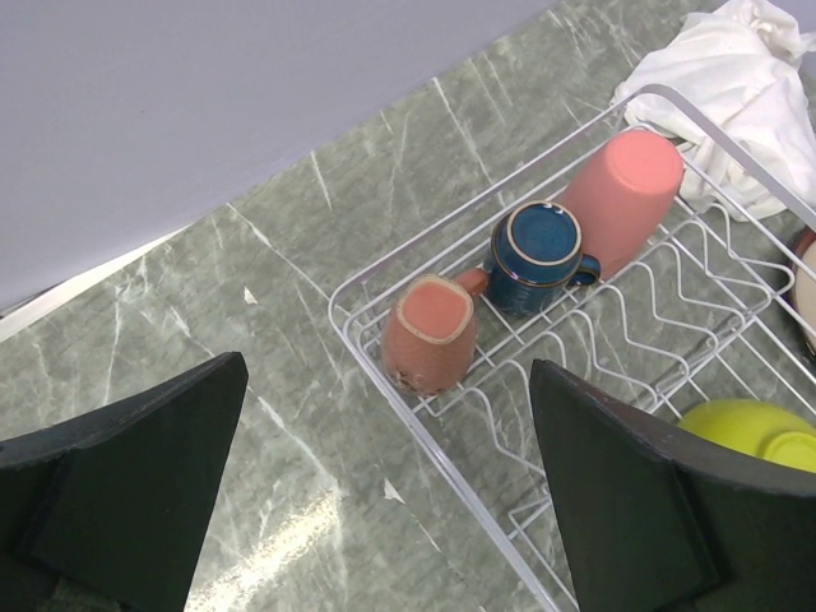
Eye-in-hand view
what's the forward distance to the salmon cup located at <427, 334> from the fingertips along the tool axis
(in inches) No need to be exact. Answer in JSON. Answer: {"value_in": 4}
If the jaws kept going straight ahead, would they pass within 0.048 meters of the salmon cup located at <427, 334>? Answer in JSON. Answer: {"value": false}
